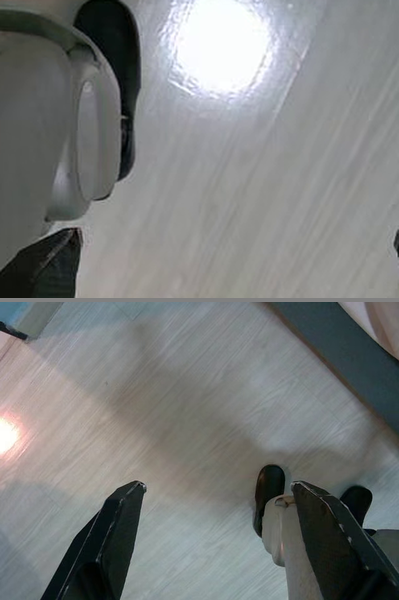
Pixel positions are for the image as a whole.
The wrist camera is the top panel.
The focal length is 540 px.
From the look of it, the spot at (349, 231) is 629 millimeters from the camera.
The spot at (329, 162) is at a depth of 605 millimeters.
Looking through the camera, the spot at (370, 24) is about 561 millimeters away.
From the viewpoint of this photo, the spot at (279, 108) is 585 millimeters away.
The spot at (169, 278) has a depth from the camera of 653 millimeters.
